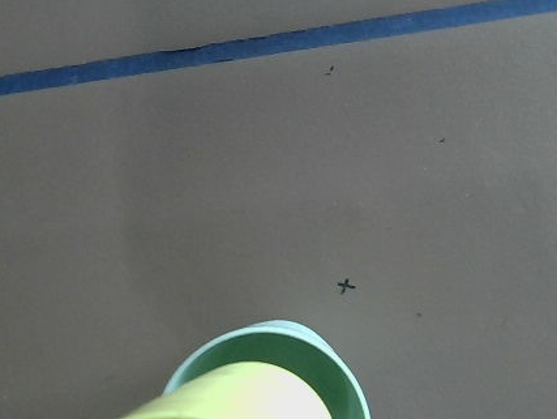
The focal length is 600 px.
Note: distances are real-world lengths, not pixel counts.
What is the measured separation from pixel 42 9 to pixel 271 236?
0.165 meters

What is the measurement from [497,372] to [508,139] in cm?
11.2

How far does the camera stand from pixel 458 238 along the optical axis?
28.9cm

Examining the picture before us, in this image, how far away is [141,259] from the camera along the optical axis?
0.301 meters

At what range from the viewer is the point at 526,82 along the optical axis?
28.8cm

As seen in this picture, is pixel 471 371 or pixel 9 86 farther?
pixel 9 86

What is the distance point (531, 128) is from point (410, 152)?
5.9cm

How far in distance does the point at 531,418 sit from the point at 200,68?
23.3cm

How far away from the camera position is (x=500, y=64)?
290 millimetres

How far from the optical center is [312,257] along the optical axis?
0.295 meters

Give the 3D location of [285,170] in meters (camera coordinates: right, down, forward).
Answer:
(0.003, -0.019, 0.296)

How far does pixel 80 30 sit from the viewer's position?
1.004ft

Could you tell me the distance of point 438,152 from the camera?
291 millimetres

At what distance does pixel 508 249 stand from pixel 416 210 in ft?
0.154

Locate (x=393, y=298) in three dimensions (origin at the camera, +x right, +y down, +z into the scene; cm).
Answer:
(5.5, 4.3, 29.1)

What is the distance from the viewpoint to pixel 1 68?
309 mm

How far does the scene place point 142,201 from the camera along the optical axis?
0.989ft

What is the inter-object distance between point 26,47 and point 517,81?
245 mm

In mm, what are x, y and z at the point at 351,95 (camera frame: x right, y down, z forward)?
(36, -56, 295)
